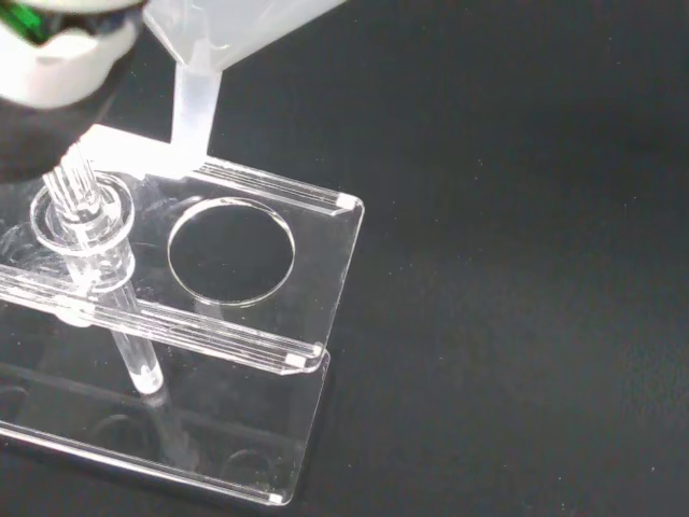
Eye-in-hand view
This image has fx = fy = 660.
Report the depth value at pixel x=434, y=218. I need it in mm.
about 482 mm
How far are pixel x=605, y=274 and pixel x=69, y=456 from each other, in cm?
about 36.7 cm
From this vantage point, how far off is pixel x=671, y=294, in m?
about 0.469 m
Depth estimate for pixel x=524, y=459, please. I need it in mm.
about 396 mm
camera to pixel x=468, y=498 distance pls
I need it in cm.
about 38.1 cm
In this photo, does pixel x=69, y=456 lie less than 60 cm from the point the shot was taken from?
yes
